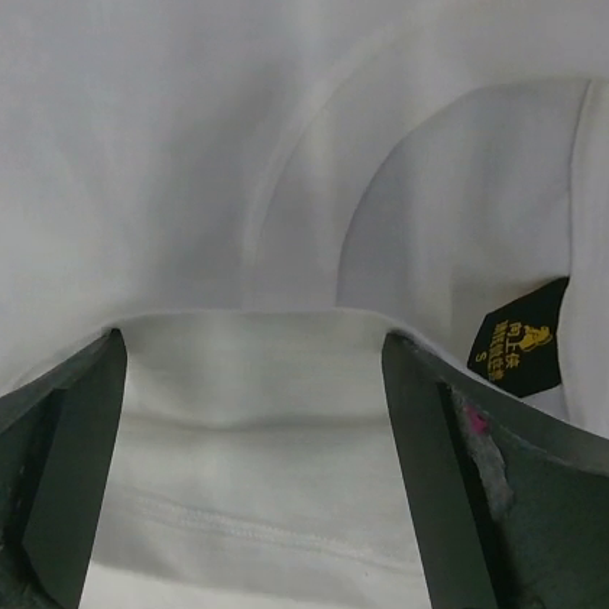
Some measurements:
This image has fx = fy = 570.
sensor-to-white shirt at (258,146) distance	0.16 metres.
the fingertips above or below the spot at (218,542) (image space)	Above.
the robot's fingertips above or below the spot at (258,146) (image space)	Below.
